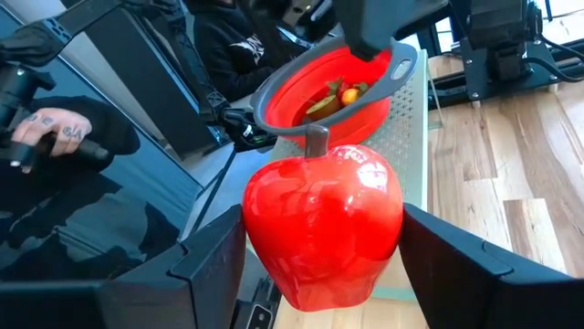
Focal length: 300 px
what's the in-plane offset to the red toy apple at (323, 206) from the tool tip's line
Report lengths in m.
0.003m to the left, 0.015m up

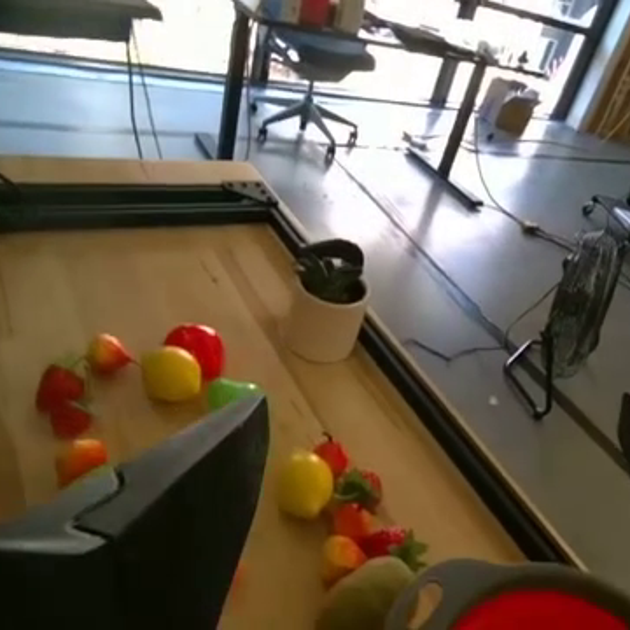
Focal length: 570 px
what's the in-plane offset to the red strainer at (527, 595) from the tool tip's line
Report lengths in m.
0.066m to the right, 0.223m down

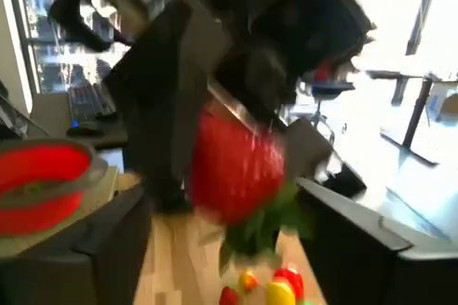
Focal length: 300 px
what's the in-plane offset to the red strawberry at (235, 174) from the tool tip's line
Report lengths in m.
0.002m to the right, 0.011m up

